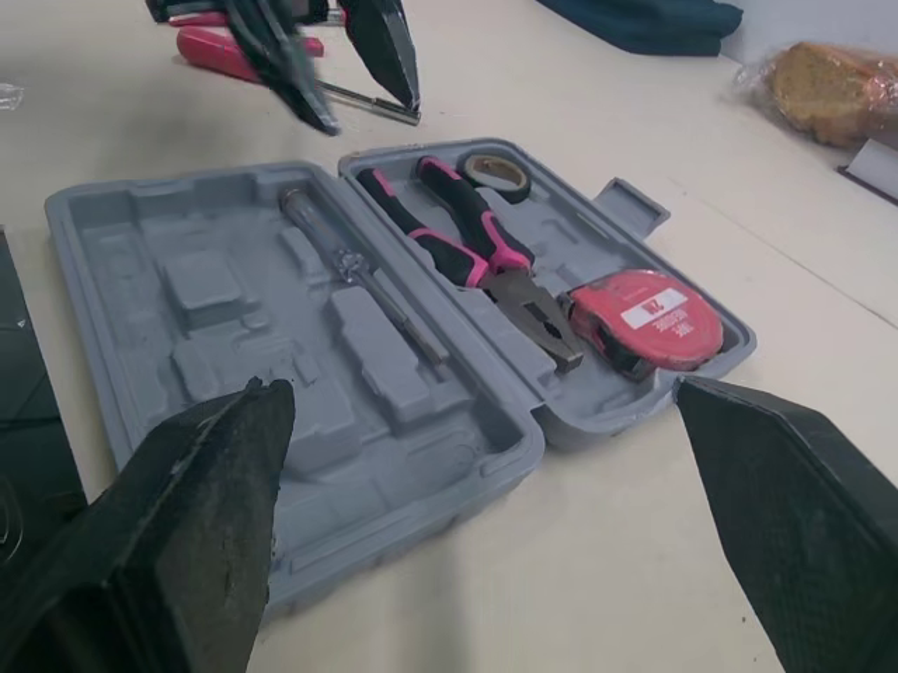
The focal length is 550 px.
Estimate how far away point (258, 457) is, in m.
0.081
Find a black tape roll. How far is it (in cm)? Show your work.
Location: (491, 171)
Endpoints: (463, 159), (529, 191)
Size in the image = √((529 - 463)² + (191 - 159)²) = 73 px
Physical size ≈ 4.3 cm
Depth = focal length × physical size / size in the image = 550 × 4.3 / 73 = 32.4 cm
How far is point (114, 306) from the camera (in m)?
0.200
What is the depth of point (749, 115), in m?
0.562
